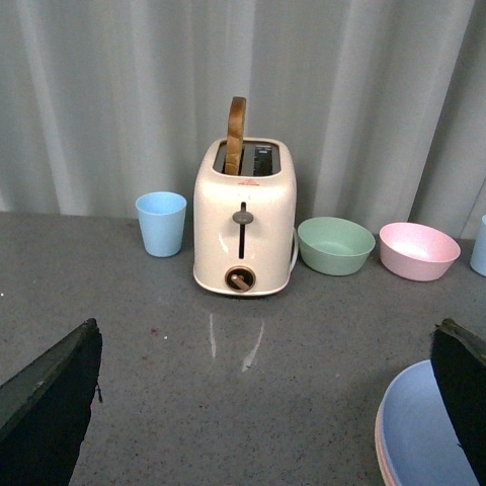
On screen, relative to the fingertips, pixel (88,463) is lower.
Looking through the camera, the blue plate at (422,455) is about 35.9 cm away.
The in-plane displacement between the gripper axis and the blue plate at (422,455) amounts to 16.7 cm to the right and 27.1 cm down.
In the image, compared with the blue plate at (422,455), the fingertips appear higher.
